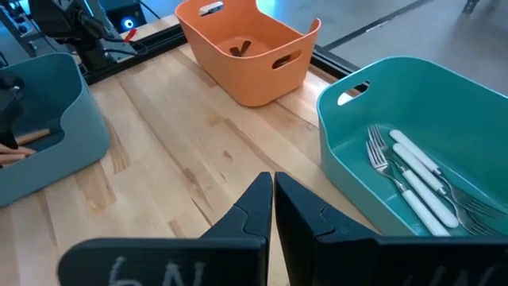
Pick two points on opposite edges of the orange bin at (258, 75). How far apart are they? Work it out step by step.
Physical span: about 24.3 cm
Edges: (185, 33), (307, 70)
Span in the image = sqrt((307 - 185)^2 + (70 - 33)^2) = 127 px
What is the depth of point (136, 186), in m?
0.393
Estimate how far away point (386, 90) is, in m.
0.376
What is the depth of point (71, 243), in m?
0.342
